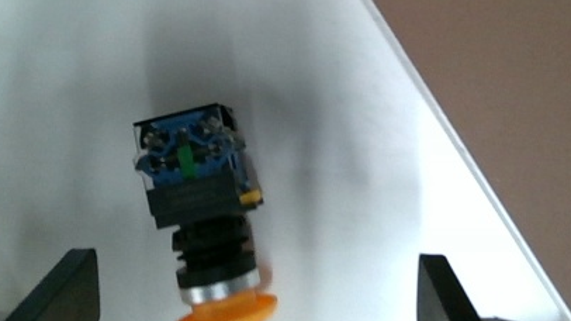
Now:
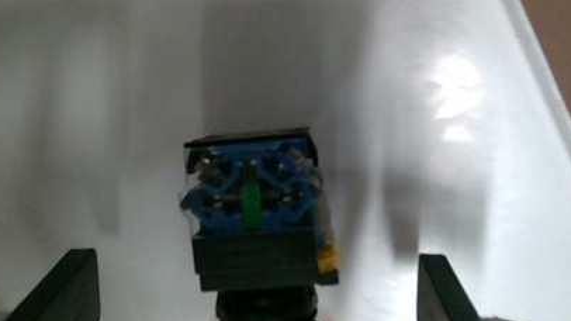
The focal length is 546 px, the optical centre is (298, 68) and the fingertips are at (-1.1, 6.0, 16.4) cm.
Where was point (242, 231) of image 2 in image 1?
[181, 180]
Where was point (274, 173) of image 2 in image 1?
[201, 136]
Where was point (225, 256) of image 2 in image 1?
[171, 200]
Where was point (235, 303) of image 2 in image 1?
[183, 234]
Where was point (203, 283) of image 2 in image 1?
[157, 222]
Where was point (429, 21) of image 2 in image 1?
[309, 17]
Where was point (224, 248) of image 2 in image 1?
[169, 194]
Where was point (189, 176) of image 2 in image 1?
[140, 147]
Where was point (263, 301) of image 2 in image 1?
[204, 229]
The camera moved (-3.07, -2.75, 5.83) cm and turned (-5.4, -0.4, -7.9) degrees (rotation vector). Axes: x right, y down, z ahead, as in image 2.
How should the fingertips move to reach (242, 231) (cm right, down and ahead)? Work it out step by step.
Same point in image 1: (181, 180)
Lens distortion: small
With the camera's turn undone = (181, 180) rotated by (5.4, 0.4, 7.9) degrees = (176, 111)
Shift in y = 111 − 231 = -120 px
Pixels from centre = 111 − 68 = 43 px
Depth = (focal length × move down − pixels from centre × move ahead) ÷ shift = (546 × (-2.75) − 43 × 5.83) ÷ (-120) = (-1501.5 − 250.69) ÷ (-120) = -1752.19 ÷ (-120) = 14.6 cm
Right of the camera = (x − centre x) × depth ÷ focal length = (242 − 298) × 14.6 ÷ 546 = -1.5 cm
Down from the camera = (y − centre y) × depth ÷ focal length = (231 − 68) × 14.6 ÷ 546 = 4.4 cm
From the fingertips = (right, down, depth) − fingertips = (-1.5, 4.4, 14.6) − (-1.1, 6.0, 16.4) = (-0.4, -1.6, -1.8) cm
Between the fingers? maybe
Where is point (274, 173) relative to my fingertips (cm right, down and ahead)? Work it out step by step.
Same point in image 1: (201, 136)
Lens distortion: small
With the camera's turn undone = (201, 136) rotated by (5.4, 0.4, 7.9) degrees = (201, 71)
Shift in y = 71 − 173 = -102 px
Pixels from centre = 71 − 68 = 3 px
Depth = (focal length × move down − pixels from centre × move ahead) ÷ shift = (546 × (-2.75) − 3 × 5.83) ÷ (-102) = (-1501.5 − 17.49) ÷ (-102) = -1518.99 ÷ (-102) = 14.9 cm
Right of the camera = (x − centre x) × depth ÷ focal length = (274 − 298) × 14.9 ÷ 546 = -0.7 cm
Down from the camera = (y − centre y) × depth ÷ focal length = (173 − 68) × 14.9 ÷ 546 = 2.9 cm
From the fingertips = (right, down, depth) − fingertips = (-0.7, 2.9, 14.9) − (-1.1, 6.0, 16.4) = (0.4, -3.1, -1.5) cm
Between the fingers? no
